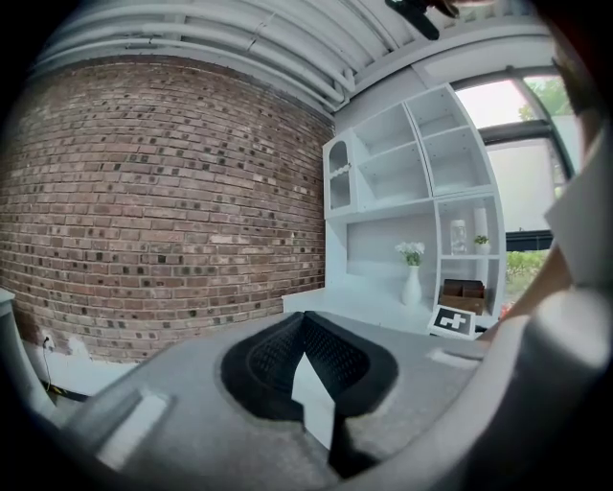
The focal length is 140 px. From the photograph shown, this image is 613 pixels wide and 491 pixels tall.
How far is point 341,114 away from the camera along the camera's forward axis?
1.331 meters

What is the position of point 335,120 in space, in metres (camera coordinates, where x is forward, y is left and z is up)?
(1.399, -0.358, 1.470)

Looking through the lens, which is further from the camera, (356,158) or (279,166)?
(279,166)

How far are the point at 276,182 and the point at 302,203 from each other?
0.833 ft

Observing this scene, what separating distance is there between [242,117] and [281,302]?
53.03 inches

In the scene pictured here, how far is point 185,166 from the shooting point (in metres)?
0.601

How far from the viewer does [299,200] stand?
107.6 centimetres

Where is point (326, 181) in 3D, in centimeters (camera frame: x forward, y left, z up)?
(105.0, -15.6, 47.2)

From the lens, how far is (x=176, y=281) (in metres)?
0.589

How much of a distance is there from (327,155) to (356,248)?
2.595ft

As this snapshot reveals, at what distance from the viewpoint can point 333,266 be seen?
3.556ft

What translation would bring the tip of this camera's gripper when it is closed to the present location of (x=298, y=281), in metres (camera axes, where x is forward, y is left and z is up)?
(0.946, 0.063, -0.231)

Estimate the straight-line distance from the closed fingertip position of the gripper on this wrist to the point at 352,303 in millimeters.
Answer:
704

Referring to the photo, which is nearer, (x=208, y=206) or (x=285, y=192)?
(x=208, y=206)

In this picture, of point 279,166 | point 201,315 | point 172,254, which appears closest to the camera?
point 172,254

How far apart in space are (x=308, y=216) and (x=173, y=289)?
3.306 ft

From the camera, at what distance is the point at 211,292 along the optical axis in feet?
2.288

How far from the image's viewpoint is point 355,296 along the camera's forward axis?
82.6cm

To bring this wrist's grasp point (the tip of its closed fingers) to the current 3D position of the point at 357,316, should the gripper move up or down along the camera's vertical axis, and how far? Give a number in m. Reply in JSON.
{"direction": "down", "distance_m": 0.260}

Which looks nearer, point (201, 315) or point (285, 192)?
point (201, 315)

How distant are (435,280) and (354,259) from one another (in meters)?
0.610

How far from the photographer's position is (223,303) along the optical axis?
0.734 m

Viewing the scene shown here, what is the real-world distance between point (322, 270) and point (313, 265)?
11.2 cm

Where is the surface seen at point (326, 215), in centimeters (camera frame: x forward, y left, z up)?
(104.8, -15.1, 20.8)

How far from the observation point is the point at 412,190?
77.9 cm

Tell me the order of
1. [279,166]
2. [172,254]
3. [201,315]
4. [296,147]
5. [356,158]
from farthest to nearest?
[296,147] > [279,166] > [356,158] > [201,315] > [172,254]

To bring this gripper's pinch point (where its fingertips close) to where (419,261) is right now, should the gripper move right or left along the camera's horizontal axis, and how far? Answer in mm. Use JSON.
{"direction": "right", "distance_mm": 543}
